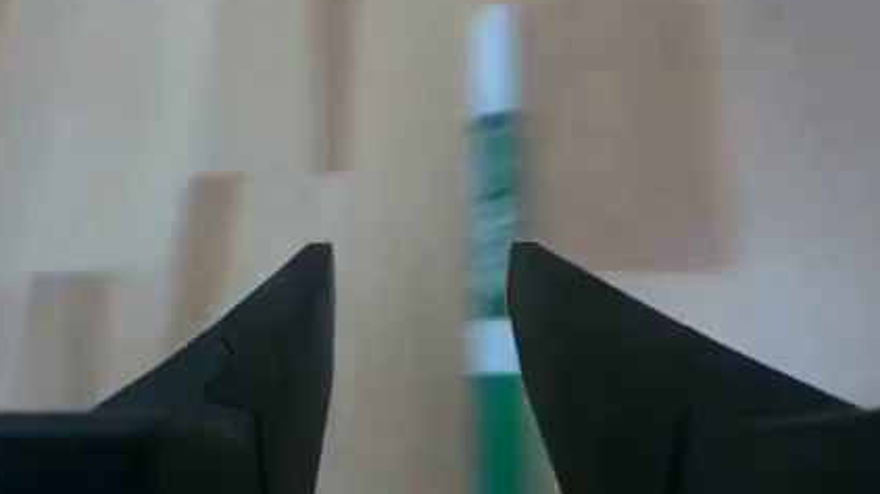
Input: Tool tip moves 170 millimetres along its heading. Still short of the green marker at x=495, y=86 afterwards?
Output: no
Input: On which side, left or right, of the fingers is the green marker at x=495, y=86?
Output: right
